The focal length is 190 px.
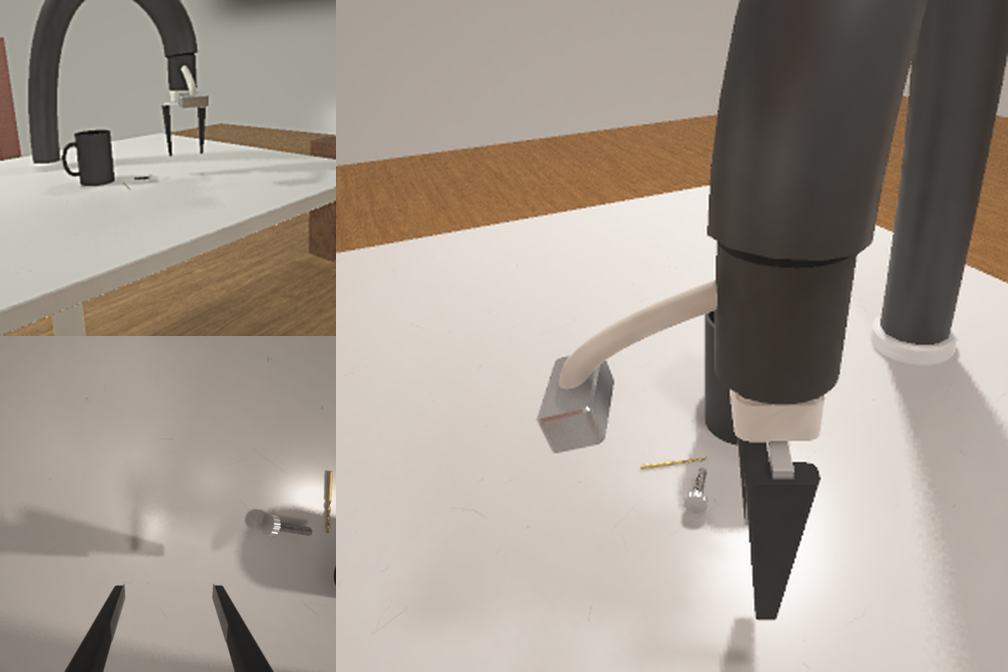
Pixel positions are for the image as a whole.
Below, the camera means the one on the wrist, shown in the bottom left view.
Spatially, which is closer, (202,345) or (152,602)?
(202,345)

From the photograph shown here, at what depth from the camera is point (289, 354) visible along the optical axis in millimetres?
140

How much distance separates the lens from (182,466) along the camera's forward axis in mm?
161

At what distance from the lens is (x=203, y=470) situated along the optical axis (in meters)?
0.162

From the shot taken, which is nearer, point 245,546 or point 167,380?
point 167,380

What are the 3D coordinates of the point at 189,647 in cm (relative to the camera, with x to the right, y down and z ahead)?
(2.4, 16.3, 21.1)

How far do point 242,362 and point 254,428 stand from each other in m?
0.049

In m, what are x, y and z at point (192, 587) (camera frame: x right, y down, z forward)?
(0.025, 0.087, 0.192)

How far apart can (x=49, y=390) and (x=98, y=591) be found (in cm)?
18.7

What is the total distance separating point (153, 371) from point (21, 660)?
0.334m

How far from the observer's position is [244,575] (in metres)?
0.188

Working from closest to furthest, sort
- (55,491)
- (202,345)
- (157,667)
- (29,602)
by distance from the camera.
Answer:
(202,345) < (55,491) < (29,602) < (157,667)

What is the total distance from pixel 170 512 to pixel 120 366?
0.403 feet

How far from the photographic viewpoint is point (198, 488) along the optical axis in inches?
6.52

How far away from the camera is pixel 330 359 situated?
0.141 metres

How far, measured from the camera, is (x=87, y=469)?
161mm

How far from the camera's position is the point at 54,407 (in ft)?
0.488

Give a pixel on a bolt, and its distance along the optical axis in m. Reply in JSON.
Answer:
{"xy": [275, 524], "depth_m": 0.155}
